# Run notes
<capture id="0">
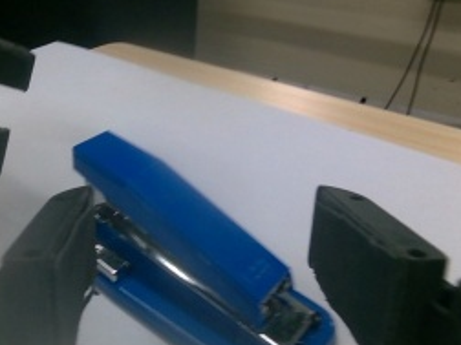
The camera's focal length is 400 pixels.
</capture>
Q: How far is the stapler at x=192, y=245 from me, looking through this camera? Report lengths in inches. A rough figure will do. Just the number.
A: 6
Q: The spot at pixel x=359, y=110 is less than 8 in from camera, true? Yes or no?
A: no
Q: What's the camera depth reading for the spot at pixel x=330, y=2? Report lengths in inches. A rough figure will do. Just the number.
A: 52
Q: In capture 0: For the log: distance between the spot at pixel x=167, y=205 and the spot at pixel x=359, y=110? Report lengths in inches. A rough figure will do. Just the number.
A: 12
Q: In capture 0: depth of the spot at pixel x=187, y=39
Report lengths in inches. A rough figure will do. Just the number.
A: 48
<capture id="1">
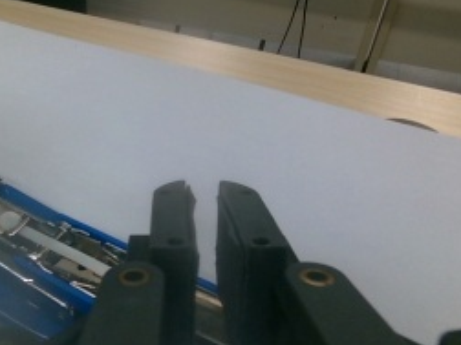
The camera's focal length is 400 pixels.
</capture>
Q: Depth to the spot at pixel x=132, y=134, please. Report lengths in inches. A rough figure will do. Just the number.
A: 9
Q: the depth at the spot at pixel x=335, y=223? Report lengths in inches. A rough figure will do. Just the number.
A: 8
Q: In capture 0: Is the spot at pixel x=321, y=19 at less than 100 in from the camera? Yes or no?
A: yes
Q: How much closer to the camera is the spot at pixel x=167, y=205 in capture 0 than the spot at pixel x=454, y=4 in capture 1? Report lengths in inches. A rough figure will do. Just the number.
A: 40
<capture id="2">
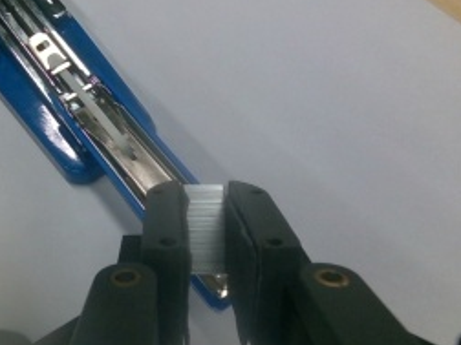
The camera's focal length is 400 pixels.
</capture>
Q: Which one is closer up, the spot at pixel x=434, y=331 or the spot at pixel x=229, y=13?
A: spot at pixel x=434, y=331
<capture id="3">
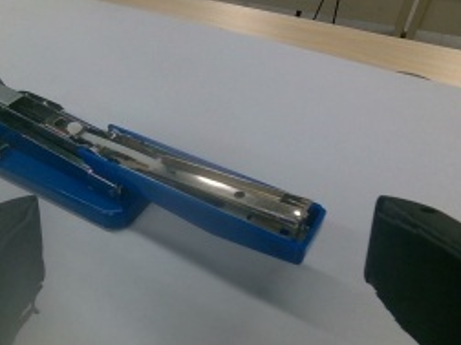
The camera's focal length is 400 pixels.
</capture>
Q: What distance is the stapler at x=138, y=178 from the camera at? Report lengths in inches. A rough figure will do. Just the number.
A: 7
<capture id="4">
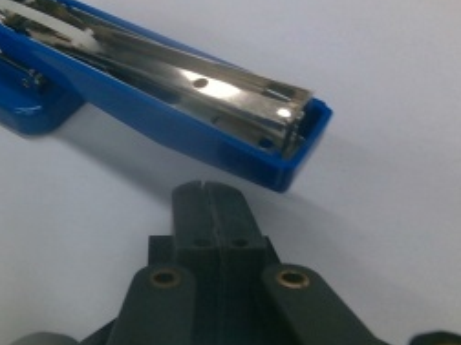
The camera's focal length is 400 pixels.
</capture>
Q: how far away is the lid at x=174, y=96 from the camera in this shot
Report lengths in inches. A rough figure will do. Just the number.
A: 4
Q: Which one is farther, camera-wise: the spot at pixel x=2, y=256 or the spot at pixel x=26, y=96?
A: spot at pixel x=26, y=96
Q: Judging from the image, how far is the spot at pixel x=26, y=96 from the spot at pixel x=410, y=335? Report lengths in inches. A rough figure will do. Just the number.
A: 5
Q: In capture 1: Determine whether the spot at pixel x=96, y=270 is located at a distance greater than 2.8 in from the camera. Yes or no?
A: yes
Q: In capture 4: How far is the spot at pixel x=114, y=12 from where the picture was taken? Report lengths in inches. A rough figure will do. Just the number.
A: 7
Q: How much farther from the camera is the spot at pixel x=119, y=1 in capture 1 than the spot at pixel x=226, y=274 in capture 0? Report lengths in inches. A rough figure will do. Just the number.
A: 52
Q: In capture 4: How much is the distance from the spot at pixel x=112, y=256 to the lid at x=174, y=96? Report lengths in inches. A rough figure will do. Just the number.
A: 2
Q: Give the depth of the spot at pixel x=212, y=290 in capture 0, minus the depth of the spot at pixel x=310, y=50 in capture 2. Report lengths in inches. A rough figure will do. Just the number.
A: -3
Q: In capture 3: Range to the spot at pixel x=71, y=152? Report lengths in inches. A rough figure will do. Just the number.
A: 8
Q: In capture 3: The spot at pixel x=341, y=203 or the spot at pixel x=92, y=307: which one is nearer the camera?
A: spot at pixel x=92, y=307
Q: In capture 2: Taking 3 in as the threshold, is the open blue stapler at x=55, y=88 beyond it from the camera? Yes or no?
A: yes
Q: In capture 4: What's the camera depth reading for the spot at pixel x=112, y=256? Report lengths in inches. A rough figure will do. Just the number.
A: 4
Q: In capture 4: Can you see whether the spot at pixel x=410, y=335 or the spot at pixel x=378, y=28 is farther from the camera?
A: spot at pixel x=378, y=28
